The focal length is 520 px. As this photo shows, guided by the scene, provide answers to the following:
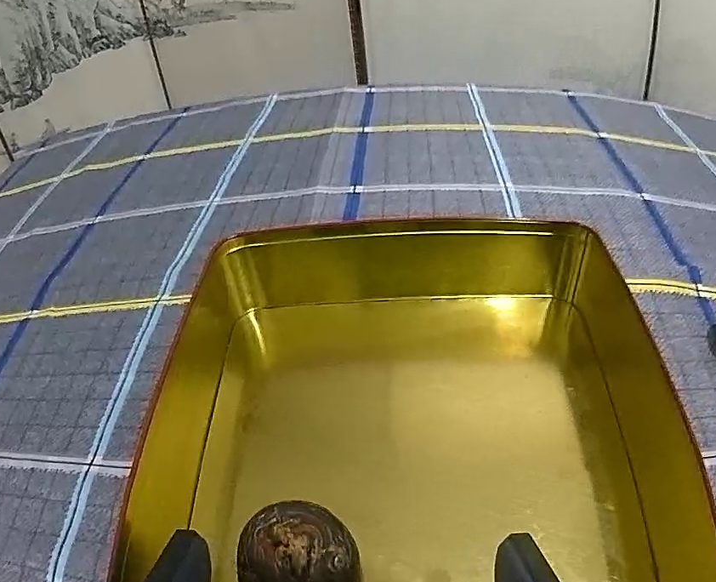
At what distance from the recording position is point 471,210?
1.078 feet

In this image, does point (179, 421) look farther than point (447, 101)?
No

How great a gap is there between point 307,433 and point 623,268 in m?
0.202

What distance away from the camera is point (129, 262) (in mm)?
325

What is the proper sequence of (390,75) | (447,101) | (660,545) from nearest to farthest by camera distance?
(660,545) < (447,101) < (390,75)

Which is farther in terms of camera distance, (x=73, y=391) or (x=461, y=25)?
(x=461, y=25)

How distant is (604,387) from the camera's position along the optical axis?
0.212 m

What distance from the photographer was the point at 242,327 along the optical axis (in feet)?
0.826

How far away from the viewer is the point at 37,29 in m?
0.932

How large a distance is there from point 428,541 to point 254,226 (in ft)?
0.761

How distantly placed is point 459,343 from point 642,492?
0.349 ft

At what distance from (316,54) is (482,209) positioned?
65.3 centimetres

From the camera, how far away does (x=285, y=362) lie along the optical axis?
0.781ft

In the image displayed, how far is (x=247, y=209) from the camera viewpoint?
35.5 cm

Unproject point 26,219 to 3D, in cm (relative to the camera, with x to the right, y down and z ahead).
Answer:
(-30.2, -8.2, 41.2)

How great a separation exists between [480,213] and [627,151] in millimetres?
182

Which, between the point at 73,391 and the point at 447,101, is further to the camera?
the point at 447,101

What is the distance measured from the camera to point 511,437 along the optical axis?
198 mm

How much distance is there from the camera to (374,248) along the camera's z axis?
0.795 ft

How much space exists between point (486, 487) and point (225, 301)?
141 mm

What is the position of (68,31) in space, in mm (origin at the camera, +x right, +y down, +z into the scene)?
(-629, -624, 946)

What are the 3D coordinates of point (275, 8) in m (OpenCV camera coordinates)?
(-0.138, -0.509, 0.823)

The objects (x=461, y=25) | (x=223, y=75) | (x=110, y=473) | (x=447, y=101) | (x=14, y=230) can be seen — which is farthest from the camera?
(x=223, y=75)
